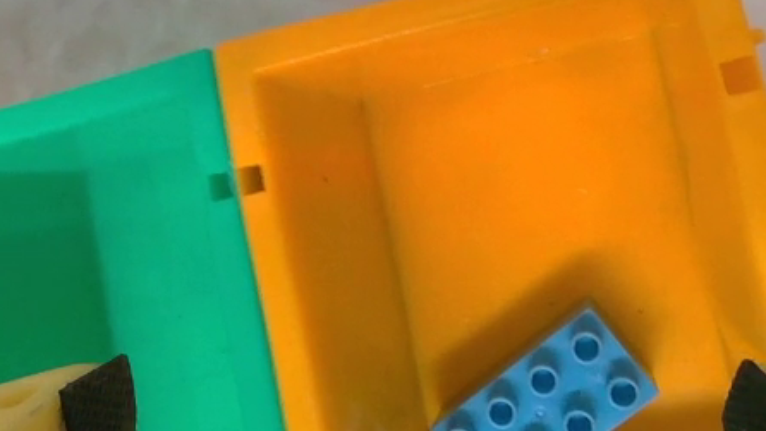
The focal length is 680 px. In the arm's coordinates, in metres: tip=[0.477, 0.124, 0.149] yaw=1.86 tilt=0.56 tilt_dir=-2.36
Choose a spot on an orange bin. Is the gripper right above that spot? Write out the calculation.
Orange bin: at (474, 160)
Going straight down, the gripper lands at: (539, 265)
Offset right in the picture ≈ -0.021 m
Offset up in the picture ≈ 0.034 m
Picture right, in the arm's axes = (cos(yaw), sin(yaw)) = (cos(1.86), sin(1.86)) = (-0.285, 0.958)
Picture up, in the arm's axes = (-sin(yaw), cos(yaw)) = (-0.958, -0.285)
Move = offset right * picture right + offset up * picture up = -0.021 * (-0.285, 0.958) + 0.034 * (-0.958, -0.285) = (-0.027, -0.030) m
Goal = tip + move = (0.477, 0.124) + (-0.027, -0.030) = (0.450, 0.094) m
Length of the move = sqrt((-0.027)^2 + (-0.030)^2) = 0.040 m
Lined up (within 0.02 m)? 0.040 >= 0.02, so no
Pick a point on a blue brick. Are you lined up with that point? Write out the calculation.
Blue brick: at (577, 385)
Going straight down, the gripper lands at: (539, 265)
Offset right in the picture ≈ 0.013 m
Offset up in the picture ≈ -0.032 m
Picture right, in the arm's axes = (cos(yaw), sin(yaw)) = (cos(1.86), sin(1.86)) = (-0.285, 0.958)
Picture up, in the arm's axes = (-sin(yaw), cos(yaw)) = (-0.958, -0.285)
Move = offset right * picture right + offset up * picture up = 0.013 * (-0.285, 0.958) + (-0.032) * (-0.958, -0.285) = (0.027, 0.022) m
Goal = tip + move = (0.477, 0.124) + (0.027, 0.022) = (0.504, 0.146) m
Length of the move = sqrt(0.027^2 + 0.022^2) = 0.035 m
Lined up (within 0.02 m)? 0.035 >= 0.02, so no
